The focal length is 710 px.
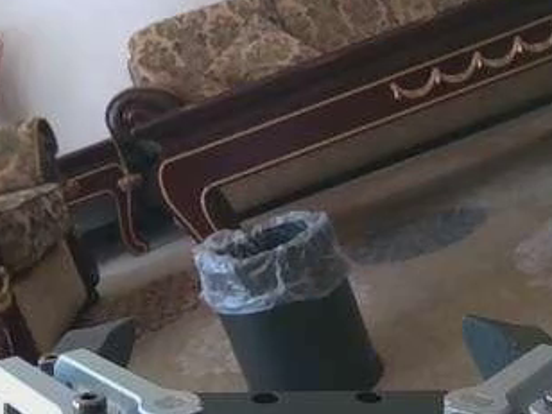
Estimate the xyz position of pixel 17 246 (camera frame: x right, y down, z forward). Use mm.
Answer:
(-633, 96, 1724)

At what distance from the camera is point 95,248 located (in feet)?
11.830

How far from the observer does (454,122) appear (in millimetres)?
2927

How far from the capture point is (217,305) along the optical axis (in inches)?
43.27

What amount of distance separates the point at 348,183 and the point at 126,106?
3.132 feet

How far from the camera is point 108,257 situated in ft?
10.580

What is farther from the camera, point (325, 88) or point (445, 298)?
point (325, 88)

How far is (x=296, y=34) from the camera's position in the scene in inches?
135.08

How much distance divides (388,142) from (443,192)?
30.26 inches

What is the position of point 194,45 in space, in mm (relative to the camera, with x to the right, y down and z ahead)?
(-396, -784, 3392)

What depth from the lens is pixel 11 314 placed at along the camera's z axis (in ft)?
5.180

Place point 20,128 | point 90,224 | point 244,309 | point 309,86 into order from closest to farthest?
point 244,309 < point 309,86 < point 20,128 < point 90,224

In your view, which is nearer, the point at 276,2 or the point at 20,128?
the point at 20,128

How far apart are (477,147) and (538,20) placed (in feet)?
3.134

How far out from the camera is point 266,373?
1.097 m

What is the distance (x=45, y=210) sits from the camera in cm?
193.7

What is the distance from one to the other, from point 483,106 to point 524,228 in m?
1.426

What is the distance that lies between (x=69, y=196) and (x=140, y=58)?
3.471 ft

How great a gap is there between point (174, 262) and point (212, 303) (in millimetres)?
1530

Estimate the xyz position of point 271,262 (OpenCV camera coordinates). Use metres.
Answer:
(-0.007, 0.081, 1.044)

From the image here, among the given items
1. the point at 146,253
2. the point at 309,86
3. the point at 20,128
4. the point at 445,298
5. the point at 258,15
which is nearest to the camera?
the point at 445,298

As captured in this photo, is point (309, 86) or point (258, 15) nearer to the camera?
point (309, 86)

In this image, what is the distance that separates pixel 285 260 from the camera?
104.5cm
